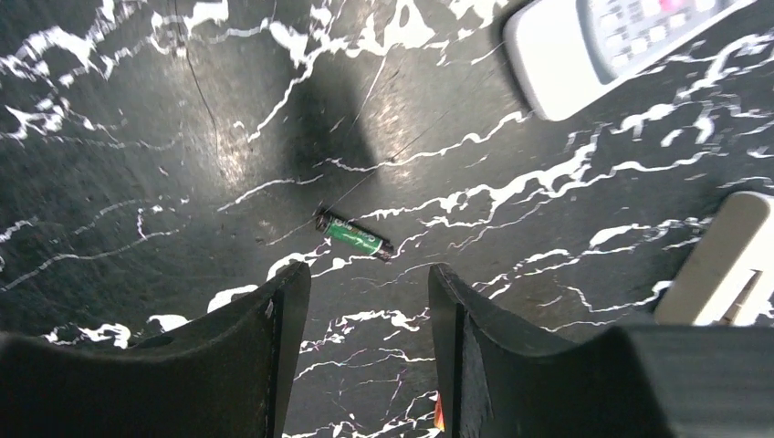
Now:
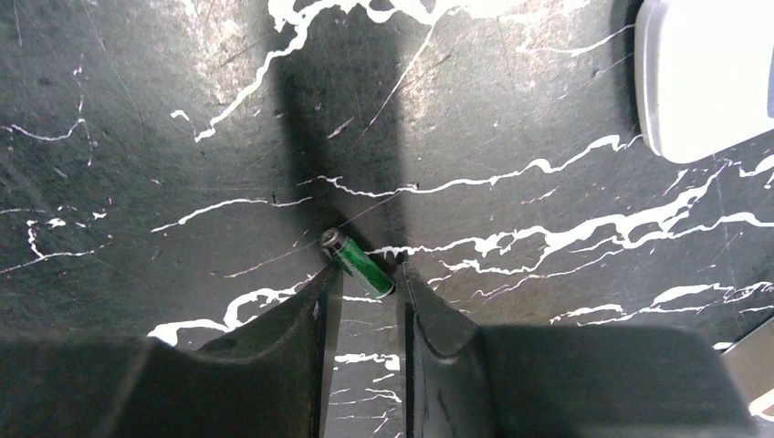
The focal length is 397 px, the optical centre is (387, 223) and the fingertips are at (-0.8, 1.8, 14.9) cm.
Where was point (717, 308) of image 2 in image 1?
[645, 247]
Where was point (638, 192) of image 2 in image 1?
[546, 151]
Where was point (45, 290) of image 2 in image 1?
[142, 266]
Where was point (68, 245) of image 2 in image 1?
[162, 226]
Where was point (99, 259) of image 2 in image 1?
[181, 236]
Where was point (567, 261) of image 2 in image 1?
[512, 212]
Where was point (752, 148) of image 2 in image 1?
[613, 112]
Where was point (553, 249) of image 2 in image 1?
[499, 203]
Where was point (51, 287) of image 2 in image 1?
[147, 263]
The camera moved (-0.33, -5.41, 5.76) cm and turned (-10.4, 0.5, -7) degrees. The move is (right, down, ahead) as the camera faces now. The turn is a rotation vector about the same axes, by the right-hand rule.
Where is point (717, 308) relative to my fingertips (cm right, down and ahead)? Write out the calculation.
Same point in image 1: (645, 247)
Lens distortion: small
Without the rotation = (645, 247) rotated by (10.4, -0.5, 7) degrees = (639, 206)
Disparity in y = 206 - 308 = -102 px
Pixels from centre = 206 - 223 = -17 px
Depth = (focal length * move down - pixels from centre * move ahead) / disparity = (397 * (-5.41) - (-17) * 5.76) / (-102) = (-2147.77 - (-97.92)) / (-102) = -2049.85 / (-102) = 20.1 cm
Right of the camera ≈ 17.0 cm
Down from the camera ≈ 4.4 cm
From the fingertips = (right, down, depth) - fingertips = (17.0, 4.4, 20.1) - (-0.8, 1.8, 14.9) = (17.8, 2.6, 5.2) cm
Between the fingers? no
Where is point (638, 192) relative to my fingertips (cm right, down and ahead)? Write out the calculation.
Same point in image 1: (546, 151)
Lens distortion: small
Without the rotation = (546, 151) rotated by (10.4, -0.5, 7) degrees = (562, 95)
Disparity in y = 95 - 192 = -97 px
Pixels from centre = 95 - 223 = -128 px
Depth = (focal length * move down - pixels from centre * move ahead) / disparity = (397 * (-5.41) - (-128) * 5.76) / (-97) = (-2147.77 - (-737.28)) / (-97) = -1410.49 / (-97) = 14.5 cm
Right of the camera = (x - centre x) * depth / focal length = (638 - 387) * 14.5 / 397 = 9.2 cm
Down from the camera = (y - centre y) * depth / focal length = (192 - 223) * 14.5 / 397 = -1.1 cm
From the fingertips = (right, down, depth) - fingertips = (9.2, -1.1, 14.5) - (-0.8, 1.8, 14.9) = (10.0, -2.9, -0.4) cm
Between the fingers? no
